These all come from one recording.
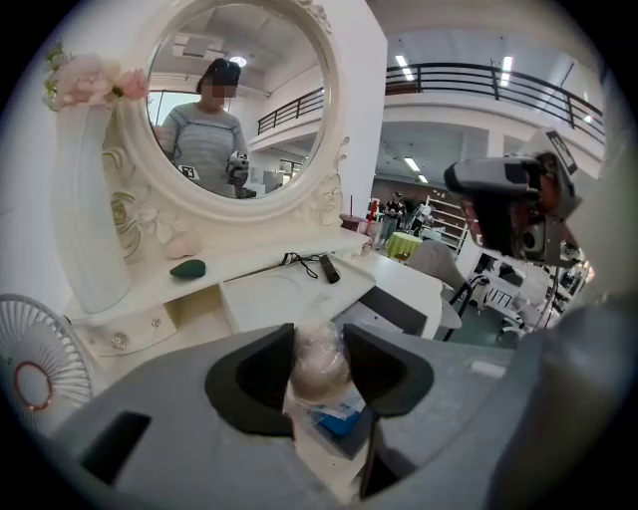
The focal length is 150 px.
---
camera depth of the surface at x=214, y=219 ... 26.6 centimeters
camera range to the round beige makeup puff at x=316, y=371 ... 8.9 centimeters
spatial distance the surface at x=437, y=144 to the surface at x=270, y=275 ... 453.2 centimeters
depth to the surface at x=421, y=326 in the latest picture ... 22.0 centimeters
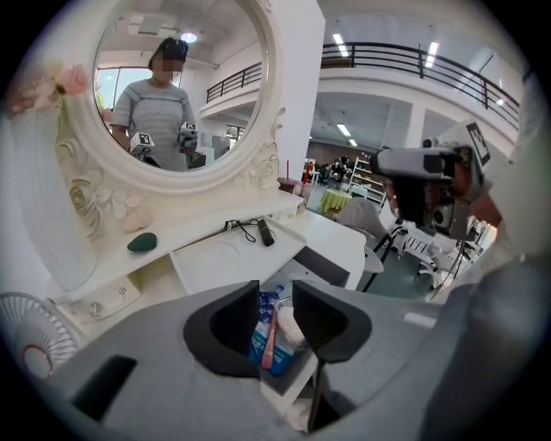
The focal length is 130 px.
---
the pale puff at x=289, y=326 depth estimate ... 15.5 centimeters
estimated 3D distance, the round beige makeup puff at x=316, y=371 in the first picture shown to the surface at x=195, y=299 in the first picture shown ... 30.5 centimeters
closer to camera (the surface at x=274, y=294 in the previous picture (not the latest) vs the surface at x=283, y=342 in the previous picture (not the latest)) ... The surface at x=283, y=342 in the previous picture (not the latest)
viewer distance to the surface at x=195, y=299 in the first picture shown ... 25.4 centimeters
